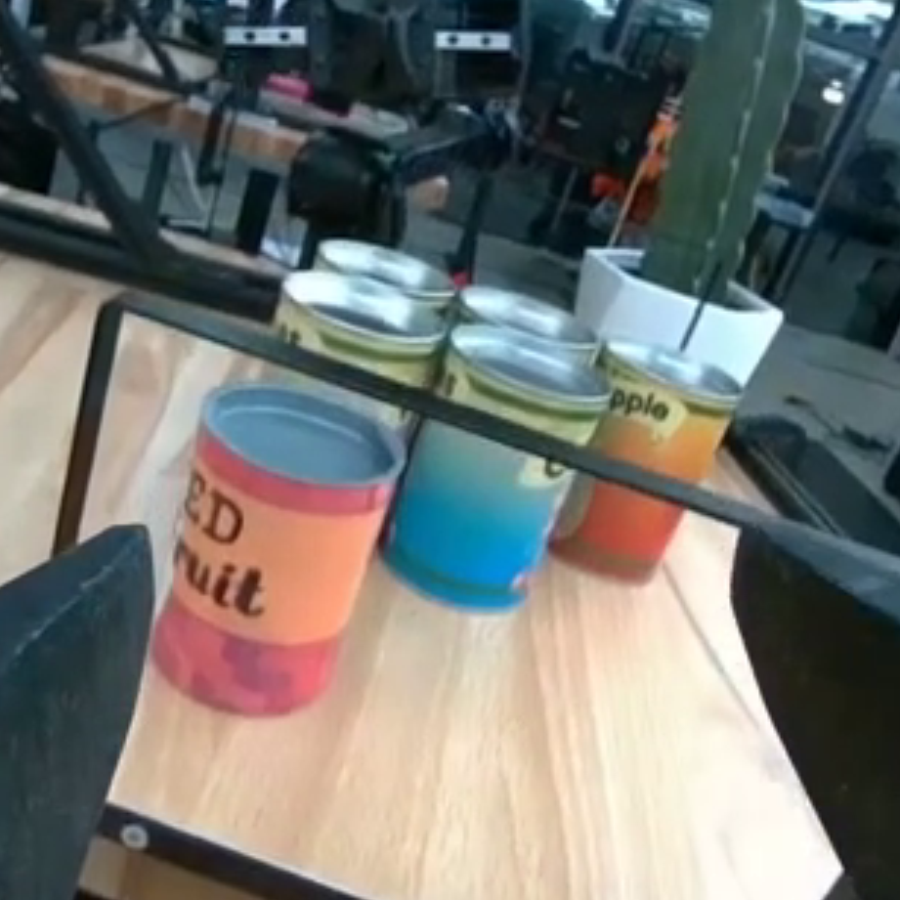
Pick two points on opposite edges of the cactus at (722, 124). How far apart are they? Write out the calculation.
Real size ≈ 6.3 cm
Opposite edges: (680, 111), (775, 142)
Size in the image = √((775 − 680)² + (142 − 111)²) = 100 px
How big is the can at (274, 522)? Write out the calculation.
Real size ≈ 9.9 cm
Opposite edges: (213, 706), (316, 397)
Size in the image = √((316 − 213)² + (706 − 397)²) = 326 px
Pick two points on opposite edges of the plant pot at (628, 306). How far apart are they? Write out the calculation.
Real size ≈ 13.3 cm
Opposite edges: (580, 282), (770, 342)
Size in the image = √((770 − 580)² + (342 − 282)²) = 199 px
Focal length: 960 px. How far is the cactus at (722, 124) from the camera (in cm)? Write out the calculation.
Distance = focal length × real size ÷ size in the image = 960 × 6.3 ÷ 100 = 60.5 cm
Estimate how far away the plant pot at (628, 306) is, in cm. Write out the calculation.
Distance = focal length × real size ÷ size in the image = 960 × 13.3 ÷ 199 = 64.2 cm
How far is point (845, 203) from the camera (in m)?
4.901
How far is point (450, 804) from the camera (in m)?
0.324
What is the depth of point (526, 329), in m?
0.434
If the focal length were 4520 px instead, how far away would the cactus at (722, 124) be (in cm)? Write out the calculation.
Distance = focal length × real size ÷ size in the image = 4520 × 6.3 ÷ 100 = 284.8 cm
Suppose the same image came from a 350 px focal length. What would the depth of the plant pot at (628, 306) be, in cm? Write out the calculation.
Distance = focal length × real size ÷ size in the image = 350 × 13.3 ÷ 199 = 23.4 cm
